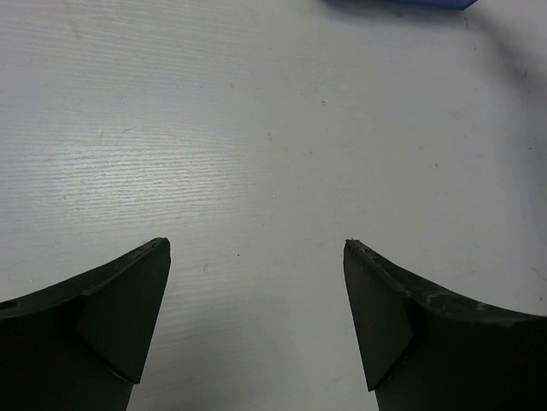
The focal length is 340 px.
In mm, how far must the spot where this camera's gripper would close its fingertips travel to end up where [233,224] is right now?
121

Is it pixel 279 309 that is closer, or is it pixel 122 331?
pixel 122 331

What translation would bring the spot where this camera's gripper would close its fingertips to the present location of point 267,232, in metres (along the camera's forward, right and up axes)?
(0.130, 0.006, -0.003)

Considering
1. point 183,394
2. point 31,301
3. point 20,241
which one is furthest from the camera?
point 183,394

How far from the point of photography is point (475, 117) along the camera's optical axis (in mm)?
411

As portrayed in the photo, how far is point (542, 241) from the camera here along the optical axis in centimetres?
43.3

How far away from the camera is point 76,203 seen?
0.741ft

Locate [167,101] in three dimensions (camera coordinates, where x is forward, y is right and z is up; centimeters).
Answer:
(26.0, -7.8, 8.3)

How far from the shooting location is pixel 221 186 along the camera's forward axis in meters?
0.269

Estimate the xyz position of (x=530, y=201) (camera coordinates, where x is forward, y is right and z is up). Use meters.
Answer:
(0.434, 0.345, 0.009)

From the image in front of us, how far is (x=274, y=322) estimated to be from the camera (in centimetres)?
27.2

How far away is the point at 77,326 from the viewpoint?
7.9cm

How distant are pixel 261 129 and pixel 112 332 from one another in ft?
0.732

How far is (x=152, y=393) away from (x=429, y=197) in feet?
1.046

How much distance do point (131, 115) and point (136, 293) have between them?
0.176 meters

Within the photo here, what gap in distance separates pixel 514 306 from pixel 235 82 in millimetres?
406

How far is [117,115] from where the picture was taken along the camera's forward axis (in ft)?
0.800

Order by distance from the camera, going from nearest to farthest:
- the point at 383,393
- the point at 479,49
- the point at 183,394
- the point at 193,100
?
1. the point at 383,393
2. the point at 183,394
3. the point at 193,100
4. the point at 479,49

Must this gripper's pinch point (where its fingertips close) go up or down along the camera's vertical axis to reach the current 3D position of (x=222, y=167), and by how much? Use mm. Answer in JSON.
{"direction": "up", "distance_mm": 50}

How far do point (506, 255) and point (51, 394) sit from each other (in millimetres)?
470

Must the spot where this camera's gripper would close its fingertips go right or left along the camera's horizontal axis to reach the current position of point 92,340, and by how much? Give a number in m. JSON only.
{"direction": "left", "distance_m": 0.040}

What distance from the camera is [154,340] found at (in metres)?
0.234

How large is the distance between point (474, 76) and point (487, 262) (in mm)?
233

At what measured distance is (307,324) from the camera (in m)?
0.283

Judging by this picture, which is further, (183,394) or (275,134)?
(275,134)

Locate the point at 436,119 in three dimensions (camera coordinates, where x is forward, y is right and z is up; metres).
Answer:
(0.381, 0.194, 0.102)
